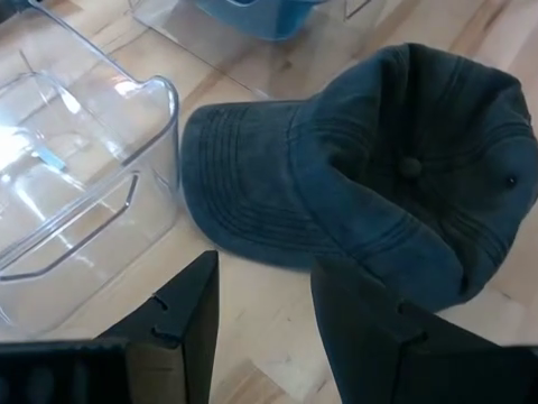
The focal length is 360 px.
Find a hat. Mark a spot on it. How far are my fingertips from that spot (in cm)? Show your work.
Where the fingertips would meet: at (269, 269), depth: about 11.0 cm
Hat: at (379, 174), depth: about 27.9 cm
Forward = object depth - fingertip depth = 27.9 - 11.0 = 16.9 cm
Right of the fingertips: about 10.0 cm
Down from the fingertips: about -4.3 cm
Distance = sqrt(forward^2 + right^2 + down^2) = sqrt(16.9^2 + 10.0^2 + (-4.3)^2) = 20.1 cm
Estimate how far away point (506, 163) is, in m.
0.24
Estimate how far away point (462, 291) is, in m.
0.22
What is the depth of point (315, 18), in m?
0.39
